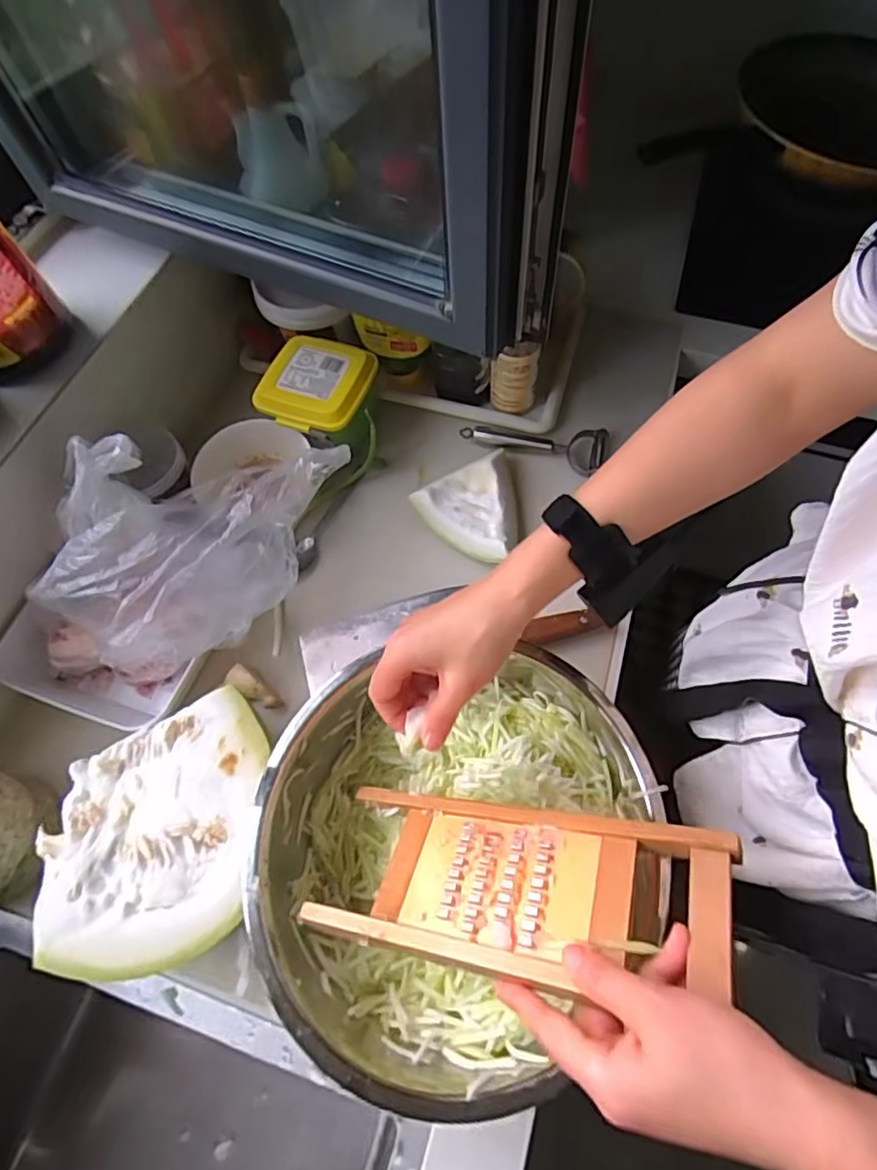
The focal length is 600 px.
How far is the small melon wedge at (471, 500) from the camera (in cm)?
65.9
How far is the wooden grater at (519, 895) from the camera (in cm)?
37.8
